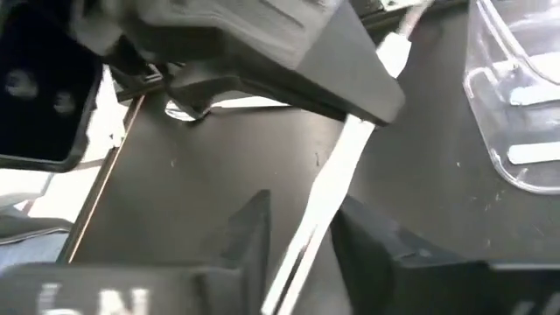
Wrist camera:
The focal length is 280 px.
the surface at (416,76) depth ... 31 cm
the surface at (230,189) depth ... 30 cm
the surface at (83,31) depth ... 8 cm
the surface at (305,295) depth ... 21 cm
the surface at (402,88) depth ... 31 cm
